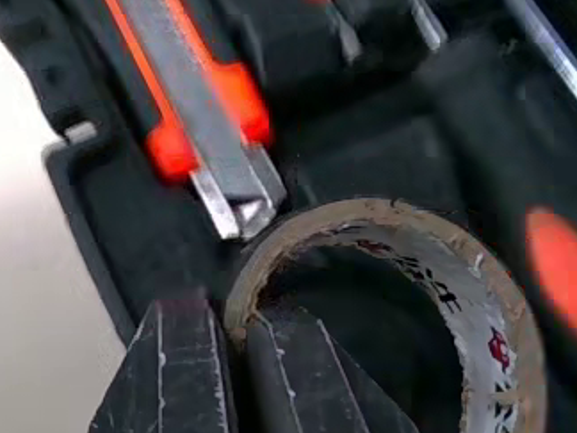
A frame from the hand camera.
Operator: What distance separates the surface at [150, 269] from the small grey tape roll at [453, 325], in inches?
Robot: 2.5 in.
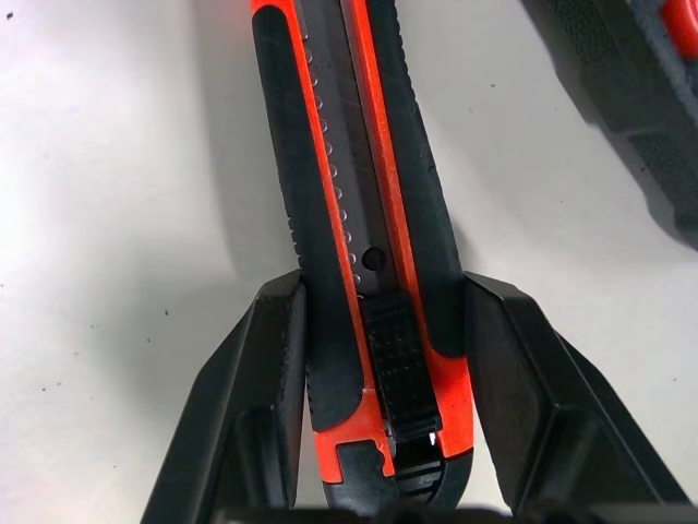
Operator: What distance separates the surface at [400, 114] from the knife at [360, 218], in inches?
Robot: 1.0 in.
